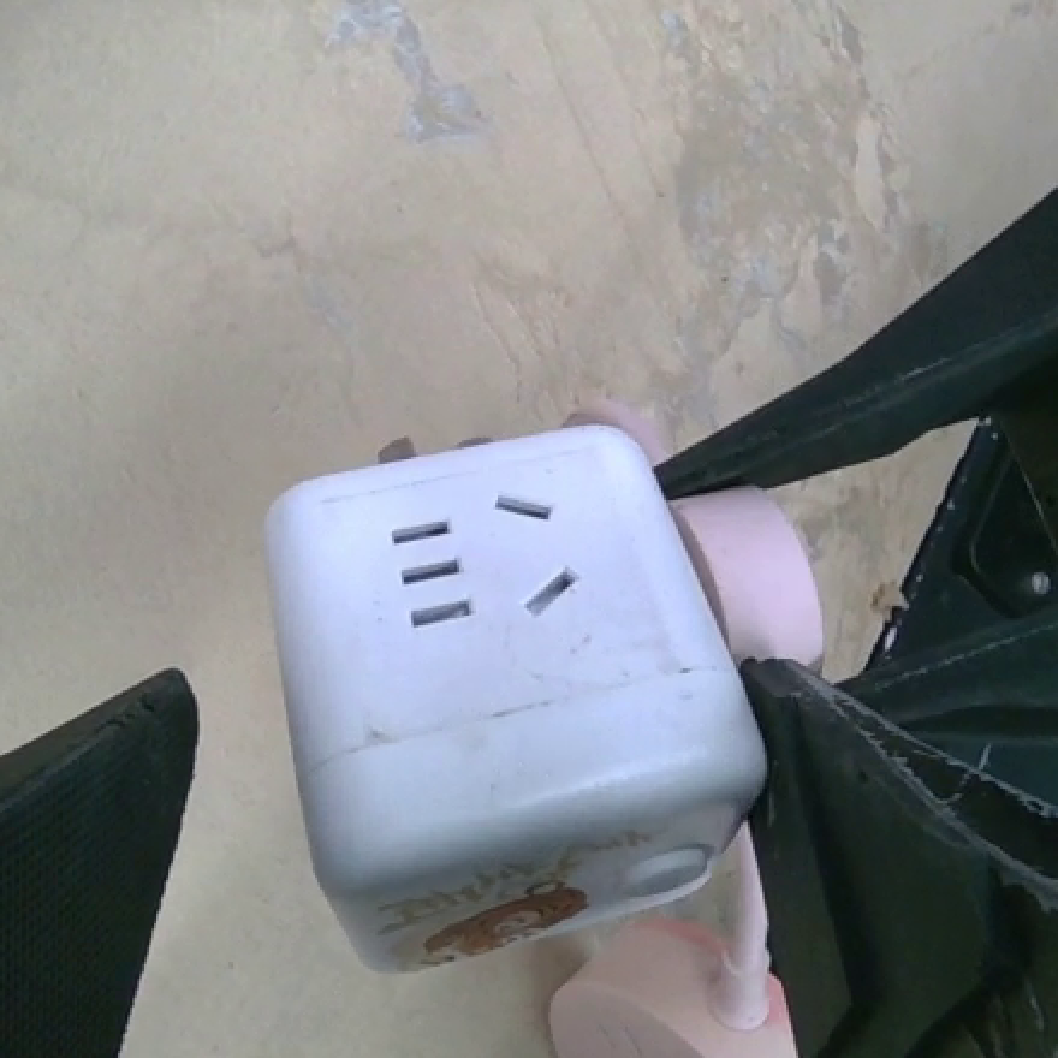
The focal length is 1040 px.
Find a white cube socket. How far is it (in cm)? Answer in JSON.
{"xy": [530, 758], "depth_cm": 11.9}
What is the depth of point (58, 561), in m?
0.263
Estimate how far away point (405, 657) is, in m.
0.124
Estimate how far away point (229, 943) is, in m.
0.269
